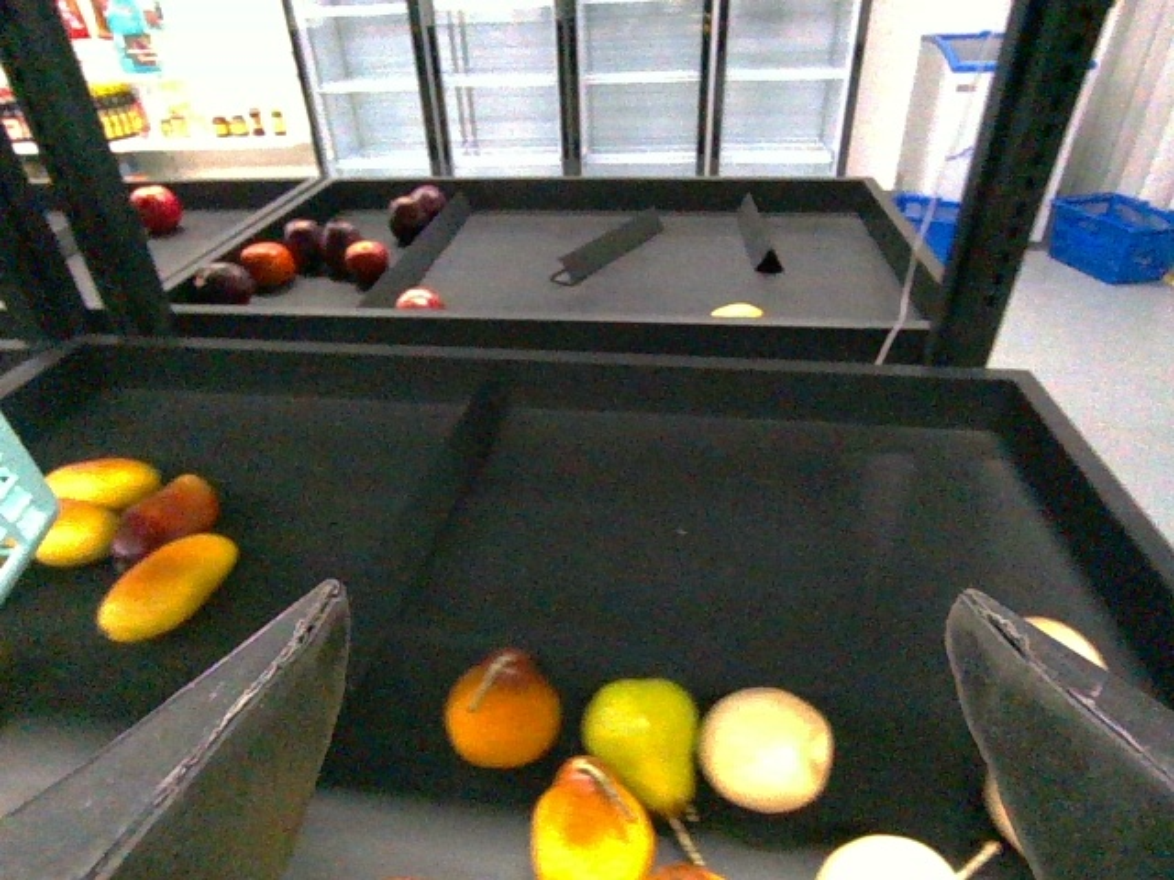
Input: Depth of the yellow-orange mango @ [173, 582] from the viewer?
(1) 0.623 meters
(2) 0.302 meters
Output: (1)
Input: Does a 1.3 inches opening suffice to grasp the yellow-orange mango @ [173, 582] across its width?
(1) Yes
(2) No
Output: (2)
